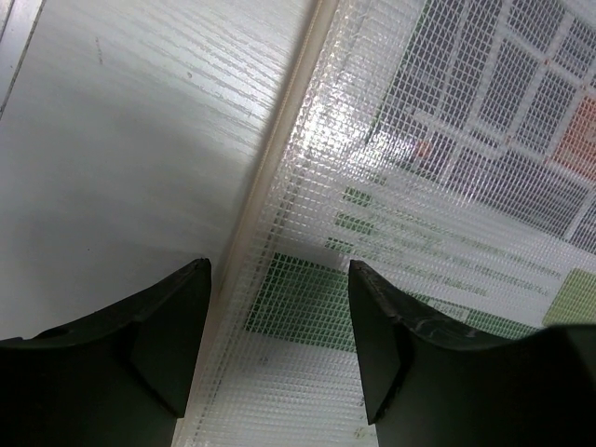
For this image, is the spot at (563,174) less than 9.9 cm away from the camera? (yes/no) no
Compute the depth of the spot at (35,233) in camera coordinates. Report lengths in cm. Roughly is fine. 13 cm
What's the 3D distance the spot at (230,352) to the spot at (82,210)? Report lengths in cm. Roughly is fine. 8 cm
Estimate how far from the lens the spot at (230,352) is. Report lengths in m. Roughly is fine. 0.16 m
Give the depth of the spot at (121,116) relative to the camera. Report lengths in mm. 125 mm
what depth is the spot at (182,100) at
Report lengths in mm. 129 mm
